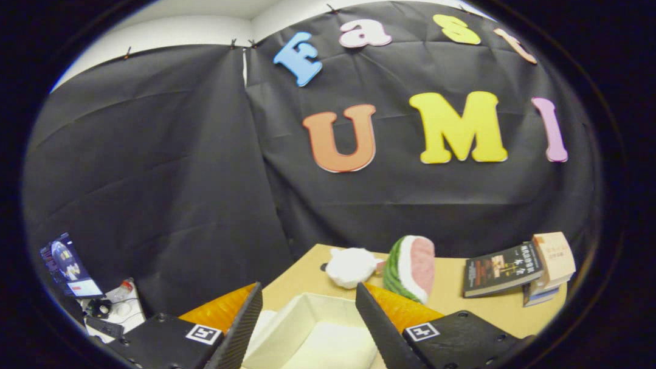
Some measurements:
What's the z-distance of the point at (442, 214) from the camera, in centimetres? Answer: 67.0 centimetres
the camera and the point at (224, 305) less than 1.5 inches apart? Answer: no
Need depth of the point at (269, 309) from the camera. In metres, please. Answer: 0.483 metres
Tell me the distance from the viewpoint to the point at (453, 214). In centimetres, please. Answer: 64.5 centimetres
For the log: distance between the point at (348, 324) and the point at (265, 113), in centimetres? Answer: 111.2 centimetres
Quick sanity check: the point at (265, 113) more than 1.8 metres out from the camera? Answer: no
